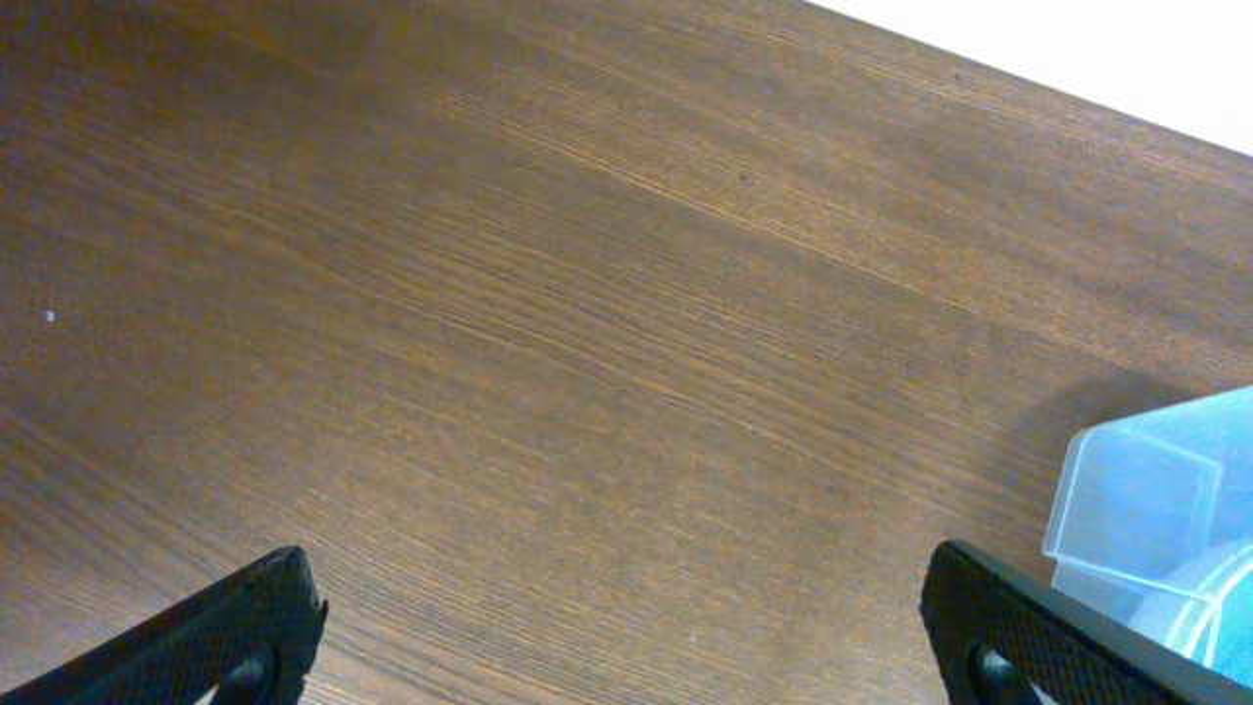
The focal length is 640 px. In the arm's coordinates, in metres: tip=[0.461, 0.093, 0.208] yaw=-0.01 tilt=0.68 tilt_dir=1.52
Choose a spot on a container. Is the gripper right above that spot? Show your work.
Container: at (1150, 521)
Going straight down, the gripper lands at: (614, 525)
Error right in the picture ≈ 0.260 m
Error up in the picture ≈ 0.003 m
Picture right, in the arm's axes = (cos(yaw), sin(yaw)) = (cos(-0.01), sin(-0.01)) = (1.000, -0.010)
Picture up, in the arm's axes = (-sin(yaw), cos(yaw)) = (0.010, 1.000)
Move = error right × picture right + error up × picture up = 0.260 × (1.000, -0.010) + 0.003 × (0.010, 1.000) = (0.260, 0.000) m
Target = tip + move = (0.461, 0.093) + (0.260, 0.000) = (0.721, 0.093) m
Length of the move = √(0.260² + 0.000²) = 0.260 m
Lined up (within 0.02 m)? 0.260 ≥ 0.02, so no
